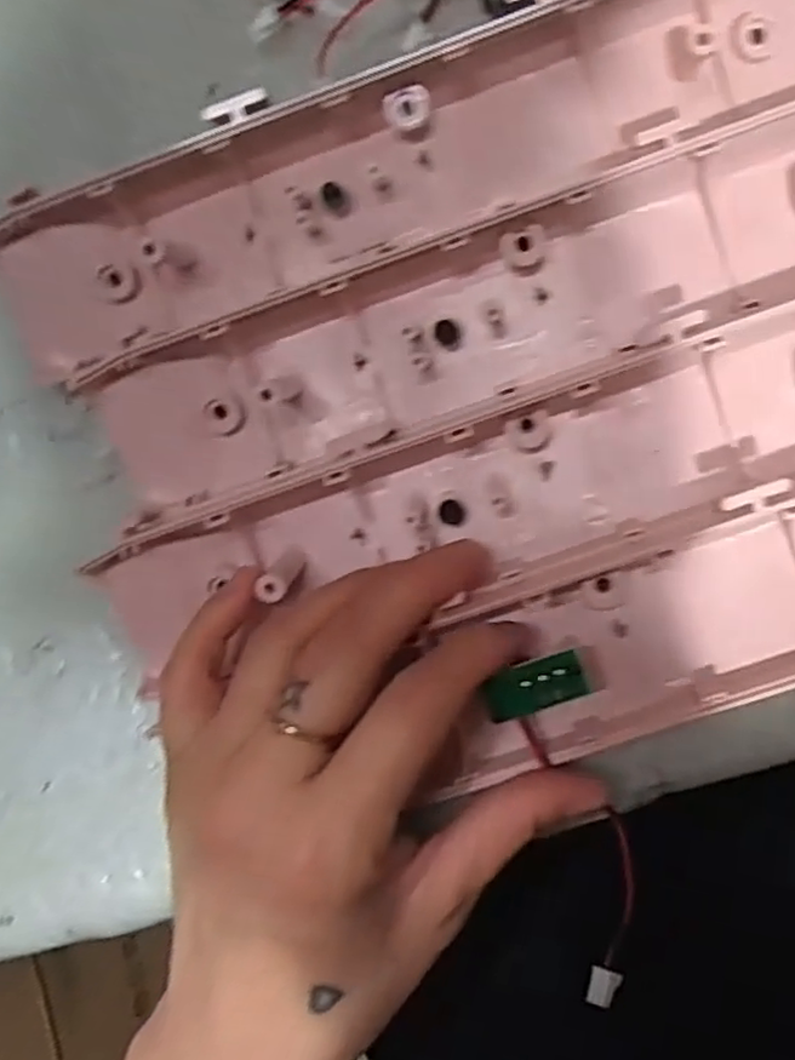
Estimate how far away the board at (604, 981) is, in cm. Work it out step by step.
Edge pixels: (500, 671), (611, 1007)
Physical span ≈ 10.3 cm
Span in pixels = √((611 - 500)² + (1007 - 671)²) = 354 px
Focal length ≈ 790 px
Distance = focal length · physical span / span in pixels = 790 · 10.3 / 354 = 23.0 cm
